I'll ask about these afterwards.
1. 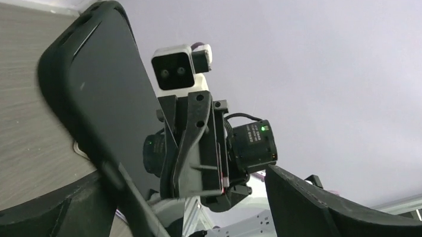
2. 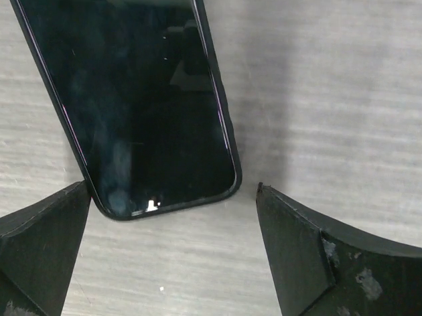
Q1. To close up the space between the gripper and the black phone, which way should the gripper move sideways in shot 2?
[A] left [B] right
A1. A

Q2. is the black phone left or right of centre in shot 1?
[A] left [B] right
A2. A

